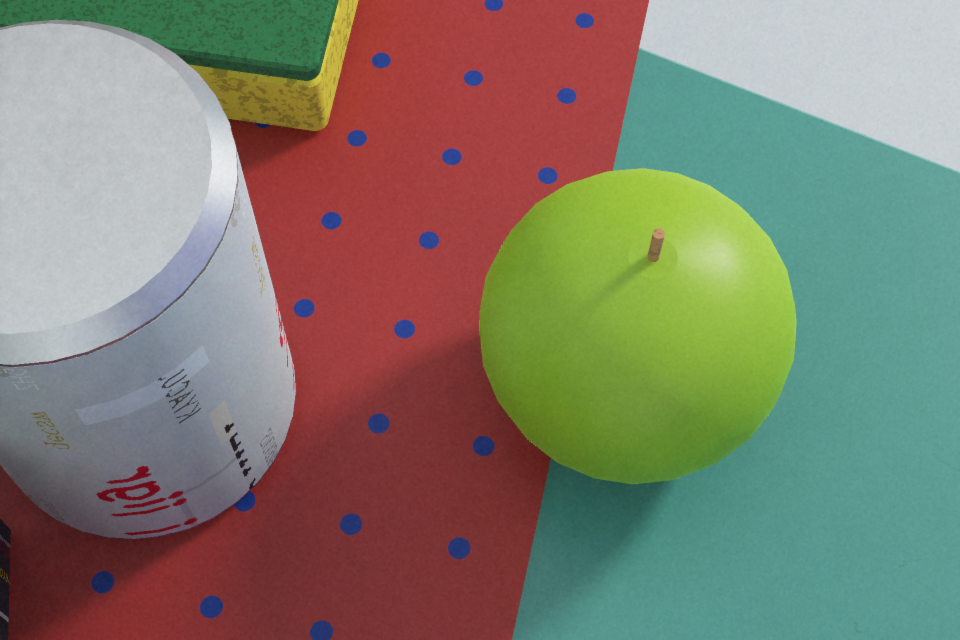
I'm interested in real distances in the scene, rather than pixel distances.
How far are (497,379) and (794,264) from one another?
0.337 feet

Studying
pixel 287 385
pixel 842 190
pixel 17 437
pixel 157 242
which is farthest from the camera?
pixel 842 190

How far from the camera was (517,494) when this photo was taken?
0.35m

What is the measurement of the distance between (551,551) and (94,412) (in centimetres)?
12.2

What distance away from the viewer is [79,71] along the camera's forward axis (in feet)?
0.88

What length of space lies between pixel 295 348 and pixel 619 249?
10.2 cm

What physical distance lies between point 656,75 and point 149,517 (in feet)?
0.61

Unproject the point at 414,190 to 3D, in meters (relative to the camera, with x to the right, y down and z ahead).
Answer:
(-0.018, -0.035, 0.386)

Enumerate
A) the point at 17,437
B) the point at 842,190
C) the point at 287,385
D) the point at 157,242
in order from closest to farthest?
1. the point at 157,242
2. the point at 17,437
3. the point at 287,385
4. the point at 842,190

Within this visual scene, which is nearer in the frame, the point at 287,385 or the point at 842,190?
the point at 287,385

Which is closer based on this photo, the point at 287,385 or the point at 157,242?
the point at 157,242

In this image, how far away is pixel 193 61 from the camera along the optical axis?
1.215ft

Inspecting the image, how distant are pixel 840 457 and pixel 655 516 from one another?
0.05m

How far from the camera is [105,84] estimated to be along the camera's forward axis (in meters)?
0.27

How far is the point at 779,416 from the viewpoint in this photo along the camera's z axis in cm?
35.8

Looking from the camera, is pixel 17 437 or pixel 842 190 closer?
pixel 17 437

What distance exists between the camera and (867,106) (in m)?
1.52

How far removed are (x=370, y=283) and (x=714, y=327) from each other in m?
0.11

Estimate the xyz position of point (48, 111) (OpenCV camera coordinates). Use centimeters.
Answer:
(-8.0, -3.9, 26.4)

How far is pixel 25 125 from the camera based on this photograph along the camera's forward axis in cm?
26.3

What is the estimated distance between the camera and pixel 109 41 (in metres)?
0.27

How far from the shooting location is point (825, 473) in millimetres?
352

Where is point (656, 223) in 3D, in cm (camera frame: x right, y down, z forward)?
(3.8, -2.1, 30.5)
